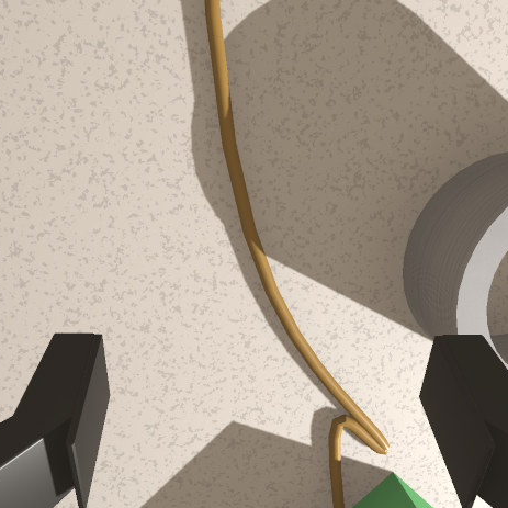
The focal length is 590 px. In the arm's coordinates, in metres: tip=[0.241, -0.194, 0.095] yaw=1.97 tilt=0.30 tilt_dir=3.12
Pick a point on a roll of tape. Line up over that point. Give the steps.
Roll of tape: pixel (470, 258)
Going straight down, the gripper lands at: (200, 219)
Error right in the image ≈ 0.095 m
Error up in the image ≈ -0.006 m
Image right, in the arm's axes = (cos(yaw), sin(yaw)) = (cos(1.97), sin(1.97)) = (-0.389, 0.921)
Image up, in the arm's axes = (-sin(yaw), cos(yaw)) = (-0.921, -0.389)
Move = error right × image right + error up × image up = 0.095 × (-0.389, 0.921) + (-0.006) × (-0.921, -0.389) = (-0.031, 0.090) m
New position = tip + move = (0.241, -0.194) + (-0.031, 0.090) = (0.210, -0.104) m
Distance to move = √((-0.031)² + 0.090²) = 0.095 m
Lined up already (within 0.02 m)? 0.095 ≥ 0.02, so no
